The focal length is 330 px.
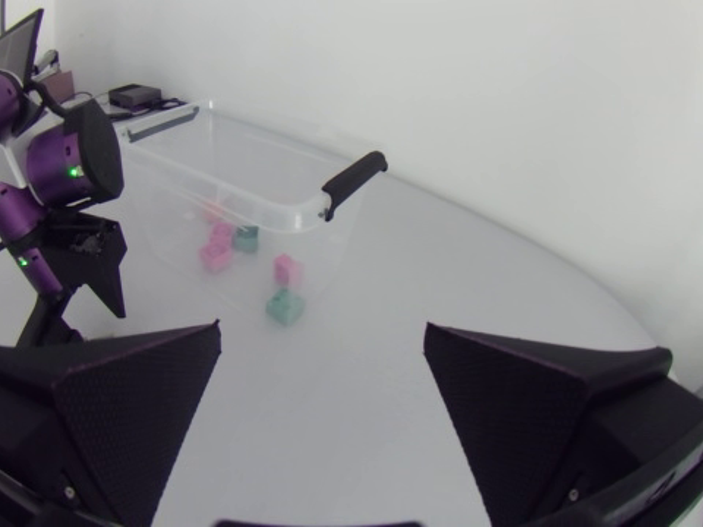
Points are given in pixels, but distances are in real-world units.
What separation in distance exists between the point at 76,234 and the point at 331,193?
0.196 m

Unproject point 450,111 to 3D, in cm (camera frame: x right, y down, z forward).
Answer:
(19.0, -28.1, 56.2)

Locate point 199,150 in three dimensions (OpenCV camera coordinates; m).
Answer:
(-0.218, -0.164, 0.427)

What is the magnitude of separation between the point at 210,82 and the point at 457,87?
70.5 cm

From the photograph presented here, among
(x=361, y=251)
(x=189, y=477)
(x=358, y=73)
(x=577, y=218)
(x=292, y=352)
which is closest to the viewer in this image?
(x=189, y=477)

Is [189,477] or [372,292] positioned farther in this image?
[372,292]

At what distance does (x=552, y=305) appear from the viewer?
46.5 centimetres

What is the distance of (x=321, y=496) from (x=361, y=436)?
70mm

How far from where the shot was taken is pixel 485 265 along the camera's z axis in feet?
1.676

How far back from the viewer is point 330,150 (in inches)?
14.54

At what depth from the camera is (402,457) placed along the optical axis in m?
0.270

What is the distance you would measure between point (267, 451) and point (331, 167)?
309 mm

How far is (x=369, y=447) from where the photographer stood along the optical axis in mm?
274

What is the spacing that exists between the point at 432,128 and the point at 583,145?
0.974 ft

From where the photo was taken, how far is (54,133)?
0.138 m

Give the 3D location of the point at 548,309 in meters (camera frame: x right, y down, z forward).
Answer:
(0.311, 0.075, 0.457)

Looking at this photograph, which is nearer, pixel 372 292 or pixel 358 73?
pixel 372 292

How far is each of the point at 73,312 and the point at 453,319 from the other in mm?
480

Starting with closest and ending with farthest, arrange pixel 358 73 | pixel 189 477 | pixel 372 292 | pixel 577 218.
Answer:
pixel 189 477 → pixel 372 292 → pixel 577 218 → pixel 358 73

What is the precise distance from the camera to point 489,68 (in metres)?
0.477

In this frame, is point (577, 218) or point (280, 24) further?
point (280, 24)

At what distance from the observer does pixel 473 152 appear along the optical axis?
22.93 inches

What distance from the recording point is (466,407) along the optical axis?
76 mm
